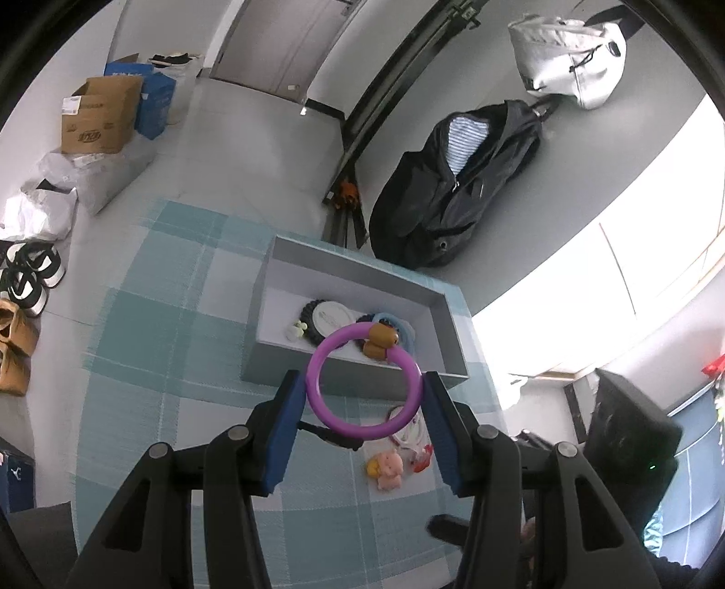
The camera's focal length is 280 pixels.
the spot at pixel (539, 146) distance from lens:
44.7 cm
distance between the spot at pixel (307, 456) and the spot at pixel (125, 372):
14.8 cm
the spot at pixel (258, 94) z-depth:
167.8 cm
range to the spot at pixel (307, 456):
18.0 cm
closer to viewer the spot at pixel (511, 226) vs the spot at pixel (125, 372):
the spot at pixel (125, 372)
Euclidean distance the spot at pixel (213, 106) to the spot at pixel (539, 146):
173.5 cm
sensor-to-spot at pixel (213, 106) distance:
126.4 cm
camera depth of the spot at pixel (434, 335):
28.4 cm
